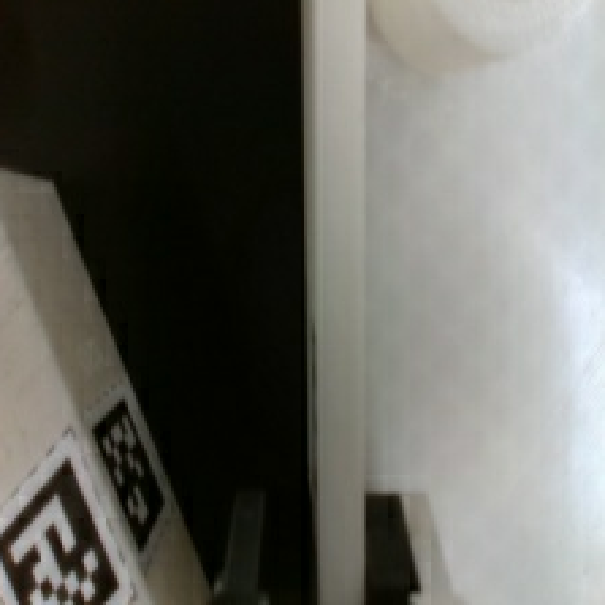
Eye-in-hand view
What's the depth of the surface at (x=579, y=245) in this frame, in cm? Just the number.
12.2
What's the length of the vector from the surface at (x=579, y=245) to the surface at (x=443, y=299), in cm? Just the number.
4.0
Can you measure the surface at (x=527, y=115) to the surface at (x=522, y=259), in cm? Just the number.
2.3
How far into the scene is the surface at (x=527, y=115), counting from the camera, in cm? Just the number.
12.0
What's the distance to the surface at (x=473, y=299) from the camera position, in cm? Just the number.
12.3
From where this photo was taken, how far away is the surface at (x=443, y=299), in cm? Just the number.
12.3
